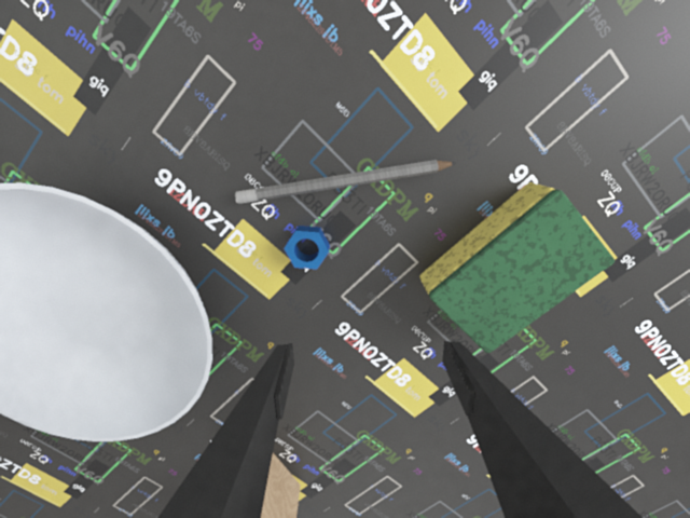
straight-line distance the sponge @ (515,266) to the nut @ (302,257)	5 inches
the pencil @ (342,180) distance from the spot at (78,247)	7 inches
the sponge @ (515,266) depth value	8 inches
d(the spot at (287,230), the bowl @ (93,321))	6 inches
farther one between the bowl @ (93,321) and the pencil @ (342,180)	the bowl
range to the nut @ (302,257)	9 inches
